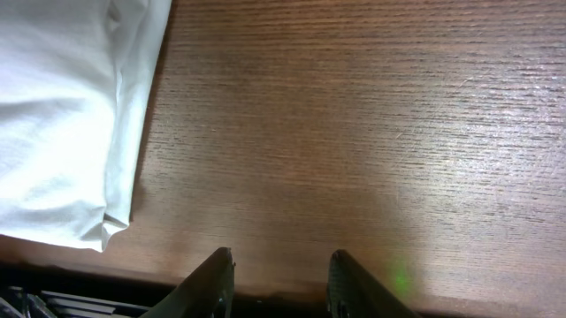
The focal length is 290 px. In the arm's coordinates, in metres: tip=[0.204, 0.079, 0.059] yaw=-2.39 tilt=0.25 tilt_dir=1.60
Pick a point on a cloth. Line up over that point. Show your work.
Cloth: at (80, 44)
Going straight down, the gripper lands at: (304, 146)
Offset right in the picture: about -0.111 m
Offset up in the picture: about 0.048 m
Picture right, in the arm's axes = (cos(yaw), sin(yaw)) = (cos(-2.39), sin(-2.39)) = (-0.731, -0.683)
Picture up, in the arm's axes = (-sin(yaw), cos(yaw)) = (0.683, -0.731)
Move = offset right * picture right + offset up * picture up = -0.111 * (-0.731, -0.683) + 0.048 * (0.683, -0.731) = (0.114, 0.041) m
New position = tip + move = (0.204, 0.079) + (0.114, 0.041) = (0.318, 0.120) m
Distance to move = sqrt(0.114^2 + 0.041^2) = 0.121 m
Lined up before moving (within 0.02 m)? 0.121 >= 0.02, so no
